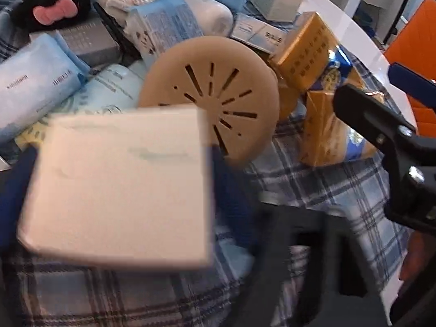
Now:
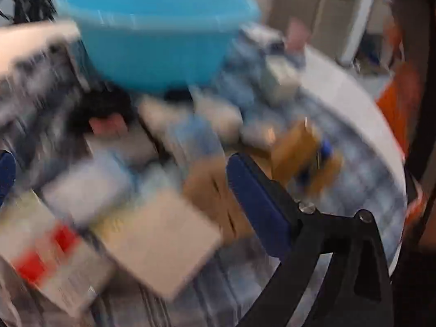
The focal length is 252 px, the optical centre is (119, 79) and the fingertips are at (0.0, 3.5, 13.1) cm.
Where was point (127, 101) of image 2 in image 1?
out of view
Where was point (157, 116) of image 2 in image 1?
out of view
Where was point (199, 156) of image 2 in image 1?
[171, 43]
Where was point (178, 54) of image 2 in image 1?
out of view
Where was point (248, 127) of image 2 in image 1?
[240, 28]
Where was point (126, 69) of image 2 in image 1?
out of view
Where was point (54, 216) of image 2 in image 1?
out of view
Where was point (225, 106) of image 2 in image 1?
[208, 1]
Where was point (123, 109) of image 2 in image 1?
out of view
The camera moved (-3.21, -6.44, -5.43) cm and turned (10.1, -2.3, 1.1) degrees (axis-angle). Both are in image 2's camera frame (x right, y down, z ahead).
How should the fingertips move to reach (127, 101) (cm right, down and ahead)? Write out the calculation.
Match in image 1: out of view, so can't triangulate
Estimated depth ~ 27.4 cm
Right of the camera = (x - centre x) * depth / focal length = (127 - 119) * 27.4 / 252 = 0.9 cm
Down from the camera = (y - centre y) * depth / focal length = (101 - 79) * 27.4 / 252 = 2.4 cm
From the fingertips = (right, down, depth) - fingertips = (0.9, 2.4, 27.4) - (0.0, 3.5, 13.1) = (0.9, -1.1, 14.3) cm
Between the fingers? no
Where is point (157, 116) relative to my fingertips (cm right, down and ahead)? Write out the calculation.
Match in image 1: out of view, so can't triangulate
Estimated depth ~ 23.2 cm
Right of the camera = (x - centre x) * depth / focal length = (157 - 119) * 23.2 / 252 = 3.5 cm
Down from the camera = (y - centre y) * depth / focal length = (116 - 79) * 23.2 / 252 = 3.4 cm
From the fingertips = (right, down, depth) - fingertips = (3.5, 3.4, 23.2) - (0.0, 3.5, 13.1) = (3.5, -0.1, 10.1) cm
Between the fingers? no
